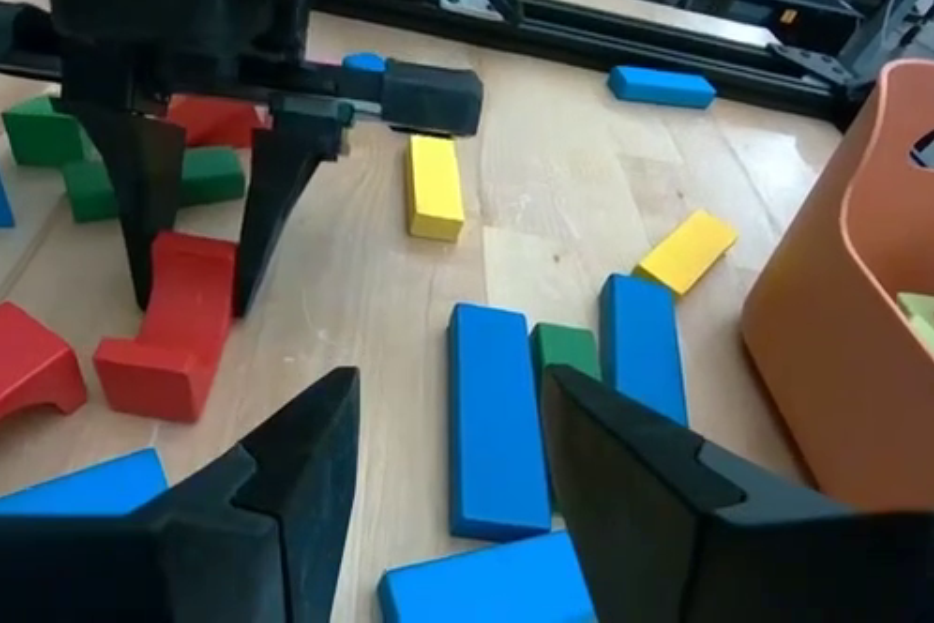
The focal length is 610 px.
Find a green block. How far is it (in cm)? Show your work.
Pixel: (45, 136)
Endpoints: (35, 97), (56, 165)
Apparent size = sqrt((56 - 35)**2 + (165 - 97)**2) = 71 px
True size ~ 3.1 cm
Distance = focal length * true size / apparent size = 610 * 3.1 / 71 = 26.6 cm
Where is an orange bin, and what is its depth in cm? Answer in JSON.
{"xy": [884, 237], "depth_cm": 28.4}
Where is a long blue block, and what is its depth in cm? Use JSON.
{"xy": [501, 511], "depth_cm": 18.9}
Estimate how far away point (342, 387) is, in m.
0.095
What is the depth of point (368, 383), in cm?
22.8
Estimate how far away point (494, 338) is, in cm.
23.7
